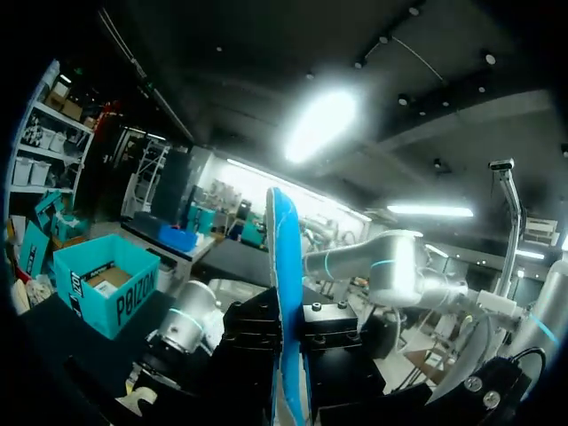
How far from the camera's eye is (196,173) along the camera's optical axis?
5.799 feet

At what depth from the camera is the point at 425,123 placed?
161.7 centimetres

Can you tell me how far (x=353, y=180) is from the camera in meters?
5.21

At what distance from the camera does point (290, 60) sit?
187.5cm

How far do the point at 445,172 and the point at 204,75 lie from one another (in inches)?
197.20

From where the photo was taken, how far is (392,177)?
3978 mm

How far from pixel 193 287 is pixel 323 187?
5.72m

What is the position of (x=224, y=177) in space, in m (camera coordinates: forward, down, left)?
(6.143, -1.423, 2.283)

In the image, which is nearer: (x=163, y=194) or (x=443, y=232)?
(x=163, y=194)

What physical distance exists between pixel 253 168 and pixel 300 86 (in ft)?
12.62

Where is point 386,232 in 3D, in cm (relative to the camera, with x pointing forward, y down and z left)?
(42.2, 3.3, -24.0)

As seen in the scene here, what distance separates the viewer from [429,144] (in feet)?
7.70

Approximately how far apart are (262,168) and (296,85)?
3.60 m

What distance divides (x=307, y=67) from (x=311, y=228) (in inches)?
85.88

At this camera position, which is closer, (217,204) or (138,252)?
(138,252)

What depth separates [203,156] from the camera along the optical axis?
593.8 cm

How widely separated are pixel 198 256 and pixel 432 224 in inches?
253.46

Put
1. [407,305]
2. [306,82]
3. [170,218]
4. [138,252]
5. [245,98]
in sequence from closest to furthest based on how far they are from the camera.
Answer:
[407,305]
[138,252]
[170,218]
[306,82]
[245,98]

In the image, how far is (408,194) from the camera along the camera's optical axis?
174.22 inches

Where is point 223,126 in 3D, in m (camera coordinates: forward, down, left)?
(4.738, -2.686, 1.935)

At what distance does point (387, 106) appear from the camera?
2.05 meters

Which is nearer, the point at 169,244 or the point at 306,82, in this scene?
the point at 169,244

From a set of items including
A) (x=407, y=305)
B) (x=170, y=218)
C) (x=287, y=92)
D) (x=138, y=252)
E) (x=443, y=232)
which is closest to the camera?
(x=407, y=305)
